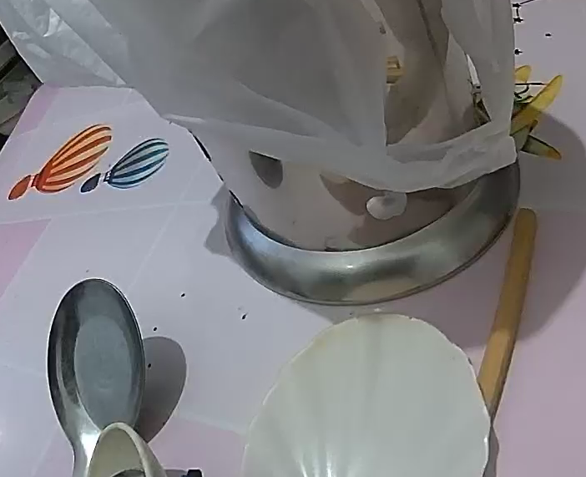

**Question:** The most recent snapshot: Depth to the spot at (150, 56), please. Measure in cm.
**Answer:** about 9.9 cm

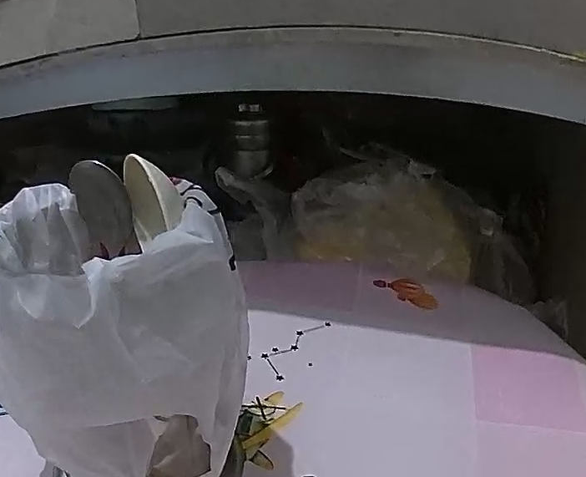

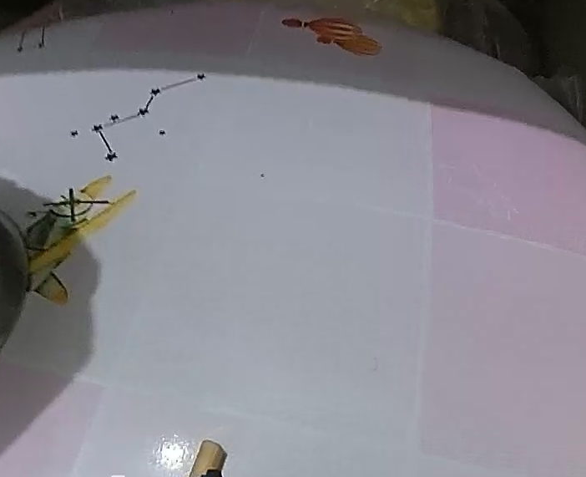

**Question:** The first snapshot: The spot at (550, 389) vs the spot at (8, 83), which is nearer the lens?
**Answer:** the spot at (550, 389)

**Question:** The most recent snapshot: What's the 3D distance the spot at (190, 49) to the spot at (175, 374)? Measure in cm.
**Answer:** about 20.5 cm

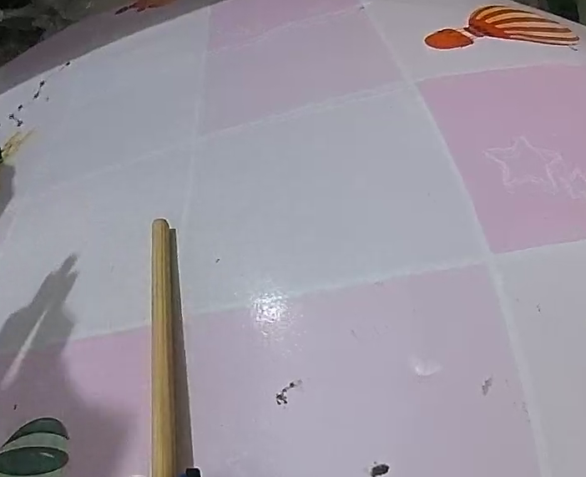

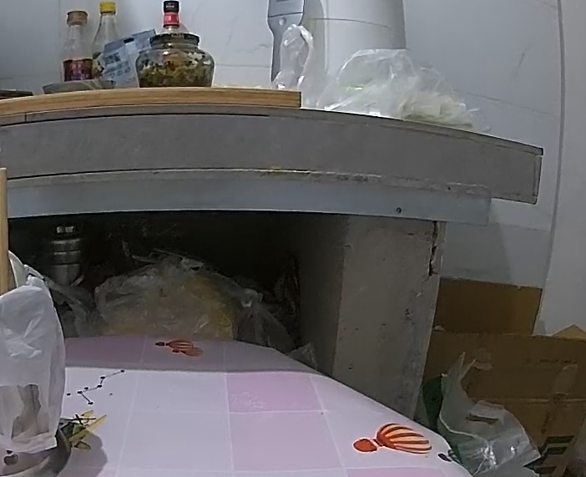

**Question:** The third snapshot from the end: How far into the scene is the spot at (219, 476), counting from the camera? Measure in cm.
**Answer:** about 10.9 cm

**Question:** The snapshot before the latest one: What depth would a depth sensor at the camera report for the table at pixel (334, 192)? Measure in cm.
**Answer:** about 18.0 cm

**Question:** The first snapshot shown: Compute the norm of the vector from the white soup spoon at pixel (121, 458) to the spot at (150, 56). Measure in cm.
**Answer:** about 10.0 cm

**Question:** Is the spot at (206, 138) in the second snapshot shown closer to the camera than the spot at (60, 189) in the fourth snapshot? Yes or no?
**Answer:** no

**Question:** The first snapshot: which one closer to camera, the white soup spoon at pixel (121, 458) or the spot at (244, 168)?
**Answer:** the white soup spoon at pixel (121, 458)

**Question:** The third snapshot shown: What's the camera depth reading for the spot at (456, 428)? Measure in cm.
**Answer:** about 14.9 cm

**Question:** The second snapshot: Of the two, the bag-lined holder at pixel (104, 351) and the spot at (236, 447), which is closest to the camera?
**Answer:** the bag-lined holder at pixel (104, 351)

